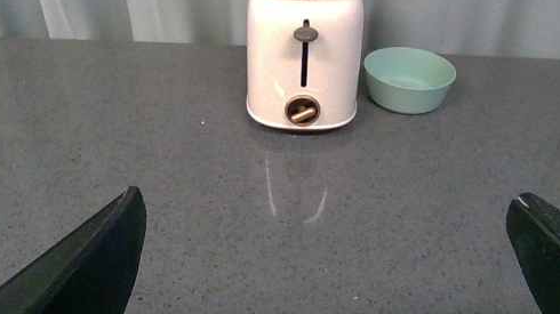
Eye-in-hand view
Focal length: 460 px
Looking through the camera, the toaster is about 44.5cm away.
